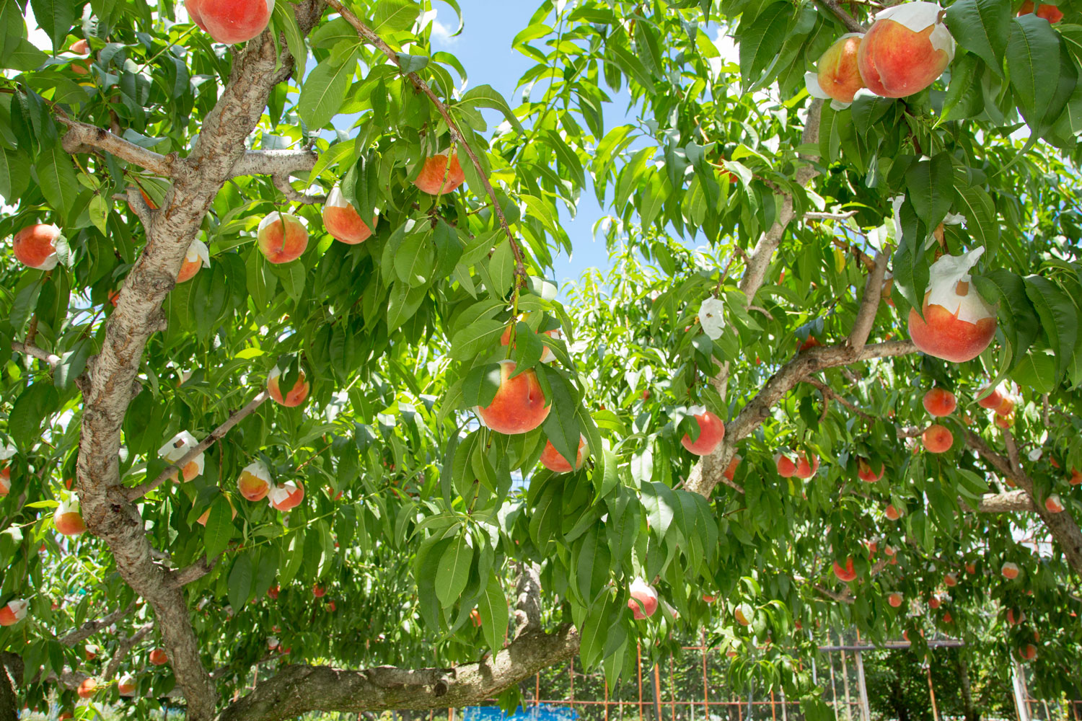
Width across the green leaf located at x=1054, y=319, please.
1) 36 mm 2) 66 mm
1) 36 mm

